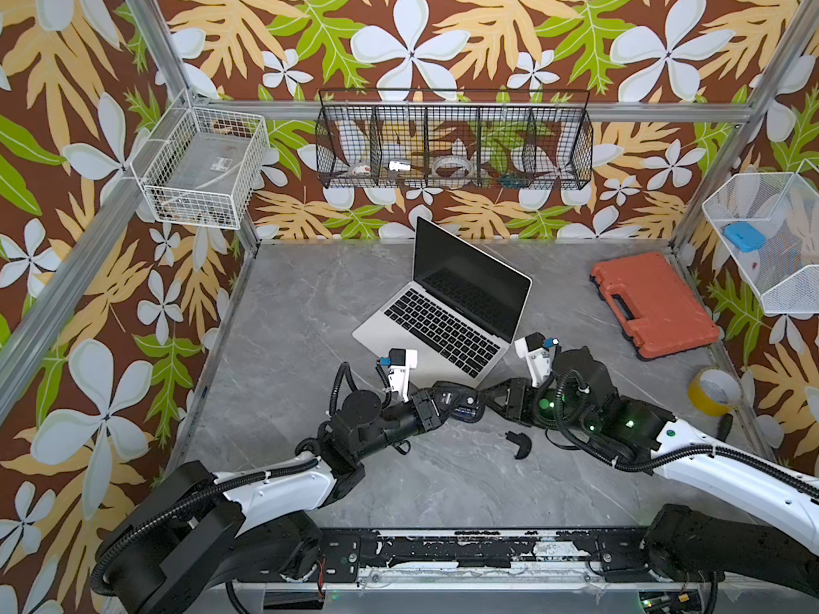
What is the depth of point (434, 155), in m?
1.02
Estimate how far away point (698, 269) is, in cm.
119.1
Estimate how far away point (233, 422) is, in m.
0.91
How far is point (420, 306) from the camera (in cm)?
108.2
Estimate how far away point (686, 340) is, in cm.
96.7
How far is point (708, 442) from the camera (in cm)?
52.6
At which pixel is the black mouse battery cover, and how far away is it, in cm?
(522, 440), 88.2 cm
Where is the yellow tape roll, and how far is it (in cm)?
(713, 392), 95.1 cm
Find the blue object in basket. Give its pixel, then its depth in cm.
(746, 237), 87.0 cm
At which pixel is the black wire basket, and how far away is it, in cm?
(376, 138), 97.9 cm
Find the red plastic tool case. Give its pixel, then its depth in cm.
(654, 313), 101.5 cm
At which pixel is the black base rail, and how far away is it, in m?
(411, 556), 0.764 m
